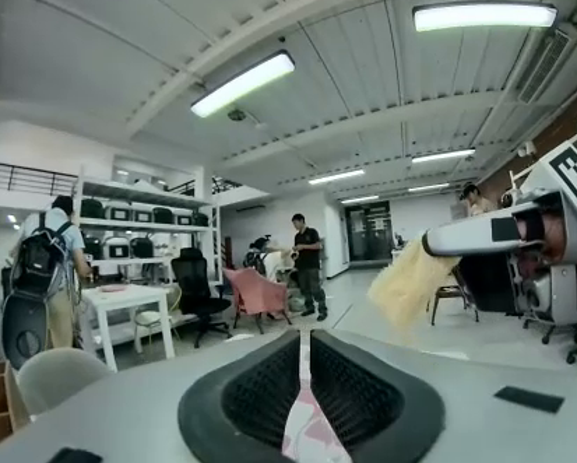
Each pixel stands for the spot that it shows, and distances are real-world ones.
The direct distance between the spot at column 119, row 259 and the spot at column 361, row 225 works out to 17.3 ft.
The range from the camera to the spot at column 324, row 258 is 17.5 ft.
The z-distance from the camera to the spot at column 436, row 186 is 16.0 ft.
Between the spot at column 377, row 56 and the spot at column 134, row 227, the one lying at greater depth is the spot at column 134, row 227.
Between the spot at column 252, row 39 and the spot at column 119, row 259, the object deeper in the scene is the spot at column 119, row 259.
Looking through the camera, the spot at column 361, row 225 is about 18.3 ft away.
